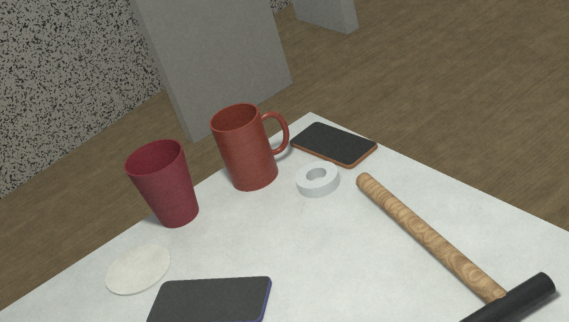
The estimated distance from the cup at [166, 183] to the coaster at [138, 270] is 130 millimetres.
Relative to the camera, the spot at [221, 131] sits at a depth of 982 millimetres.
Relative to the camera, the spot at [435, 270] sits at a depth of 814 millimetres.
Between the spot at [227, 123] and the phone at [212, 300], the one closer to the camera is the phone at [212, 300].
The scene depth at the spot at [418, 254] is 842 millimetres.
